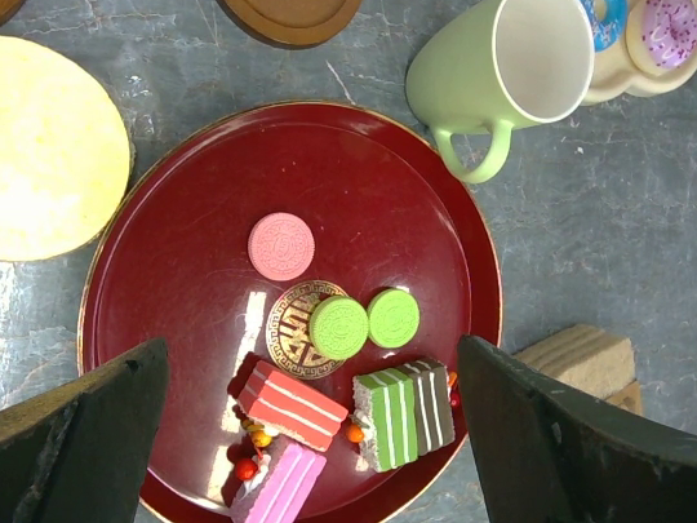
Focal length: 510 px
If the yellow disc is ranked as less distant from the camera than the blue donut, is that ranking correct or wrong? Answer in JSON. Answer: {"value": "correct"}
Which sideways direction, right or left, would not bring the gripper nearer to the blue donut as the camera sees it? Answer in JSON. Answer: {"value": "left"}
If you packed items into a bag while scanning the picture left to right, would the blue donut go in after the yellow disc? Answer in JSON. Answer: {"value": "yes"}
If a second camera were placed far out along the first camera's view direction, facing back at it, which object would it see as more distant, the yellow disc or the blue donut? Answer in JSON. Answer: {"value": "the yellow disc"}
